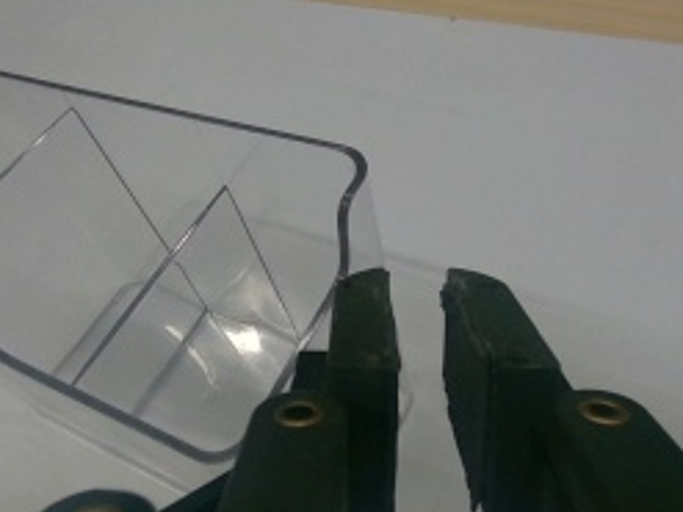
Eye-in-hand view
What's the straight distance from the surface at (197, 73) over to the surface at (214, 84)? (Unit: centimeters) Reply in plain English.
About 1.6 centimetres, straight-line.
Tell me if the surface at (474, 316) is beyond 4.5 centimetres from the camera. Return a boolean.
true
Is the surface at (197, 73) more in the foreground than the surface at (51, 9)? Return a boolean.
true
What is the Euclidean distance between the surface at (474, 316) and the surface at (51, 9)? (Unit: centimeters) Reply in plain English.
About 40.9 centimetres apart.
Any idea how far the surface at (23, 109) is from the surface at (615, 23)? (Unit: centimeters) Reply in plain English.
Estimated: 28.1 centimetres.
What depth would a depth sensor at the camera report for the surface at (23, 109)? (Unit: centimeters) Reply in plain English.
Looks like 16.4 centimetres.
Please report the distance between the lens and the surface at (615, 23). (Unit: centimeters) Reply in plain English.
It's 31.0 centimetres away.
